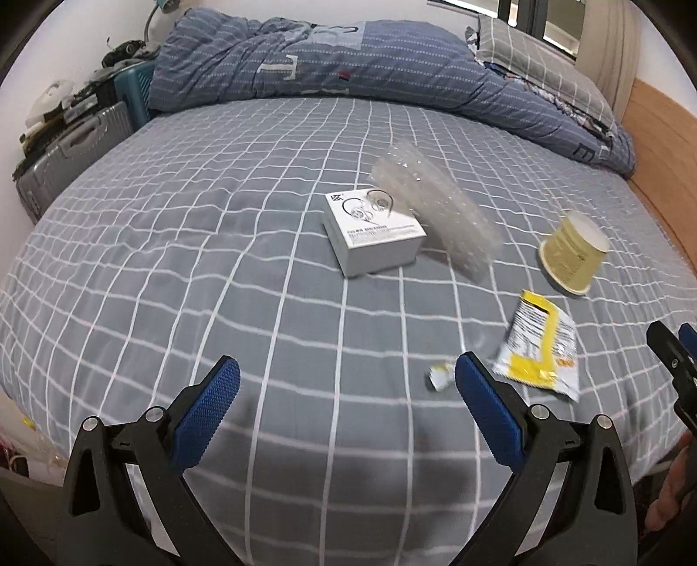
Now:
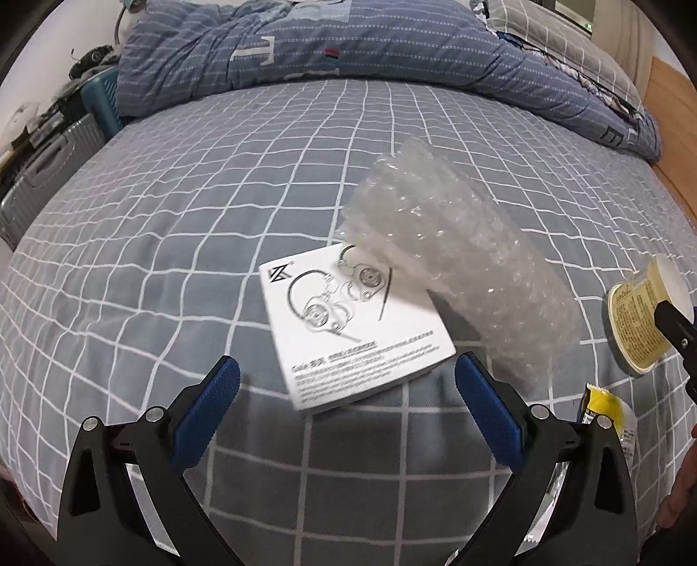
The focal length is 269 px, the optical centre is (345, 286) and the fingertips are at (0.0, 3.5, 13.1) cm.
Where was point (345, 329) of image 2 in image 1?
[371, 220]
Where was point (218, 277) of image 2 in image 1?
[283, 213]
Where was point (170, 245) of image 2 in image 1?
[240, 196]
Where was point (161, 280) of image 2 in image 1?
[235, 216]
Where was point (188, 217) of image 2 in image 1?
[251, 182]
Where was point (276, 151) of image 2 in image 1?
[308, 149]
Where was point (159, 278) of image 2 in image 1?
[232, 215]
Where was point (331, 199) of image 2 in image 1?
[352, 180]
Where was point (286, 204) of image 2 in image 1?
[322, 180]
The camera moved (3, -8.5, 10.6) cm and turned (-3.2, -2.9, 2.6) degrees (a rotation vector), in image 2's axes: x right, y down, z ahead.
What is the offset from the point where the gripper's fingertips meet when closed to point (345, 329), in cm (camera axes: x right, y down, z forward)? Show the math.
In image 1: (371, 220)
Lens distortion: small
With the camera's turn undone = (371, 220) rotated by (3.2, 2.9, -2.6) degrees = (382, 202)
Parallax in y = 202 − 329 = -127 px
Pixels from centre = 202 − 286 = -84 px
Depth = (focal length × move down − pixels from centre × move ahead) ÷ parallax = (269 × (-8.5) − (-84) × 10.6) ÷ (-127) = (-2286.5 − (-890.4)) ÷ (-127) = -1396.1 ÷ (-127) = 11.0 cm
Right of the camera = (x − centre x) × depth ÷ focal length = (345 − 345) × 11.0 ÷ 269 = 0.0 cm
Down from the camera = (y − centre y) × depth ÷ focal length = (329 − 286) × 11.0 ÷ 269 = 1.8 cm
From the fingertips = (right, down, depth) − fingertips = (0.0, 1.8, 11.0) − (0.0, 3.5, 13.1) = (0.0, -1.7, -2.1) cm
Would the fingertips close on that exact spot? no
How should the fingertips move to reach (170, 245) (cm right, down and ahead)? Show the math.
In image 1: (240, 196)
Lens distortion: too large to triangulate
Estimated depth ≈ 18.9 cm
Right of the camera ≈ -14.8 cm
Down from the camera ≈ -3.4 cm
From the fingertips = (right, down, depth) − fingertips = (-14.8, -3.4, 18.9) − (0.0, 3.5, 13.1) = (-14.8, -6.9, 5.8) cm
Would the fingertips close on that exact spot? no
